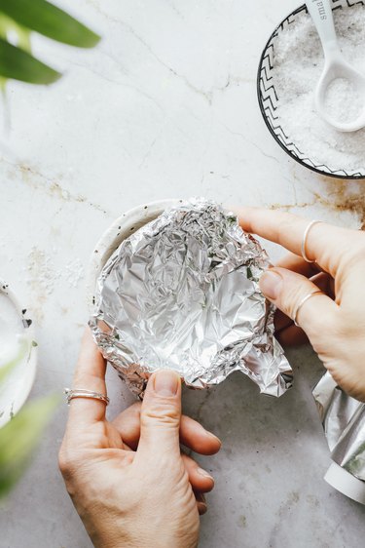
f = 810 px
true width of the crumpled aluminum foil at [189, 302]: 0.089 m
max dimension of the silver ring at [85, 395]: 0.020 m
Distance (the silver ring at [85, 395], the crumpled aluminum foil at [189, 302]): 0.068 m
